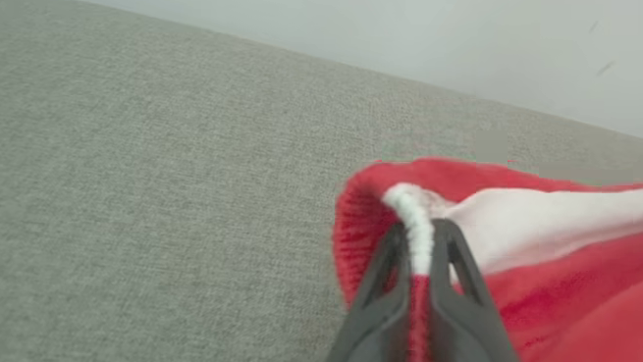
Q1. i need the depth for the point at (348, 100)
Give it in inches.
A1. 11.2 inches.

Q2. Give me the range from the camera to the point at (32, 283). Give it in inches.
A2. 6.0 inches.

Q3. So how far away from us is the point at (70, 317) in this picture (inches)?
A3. 5.7 inches.

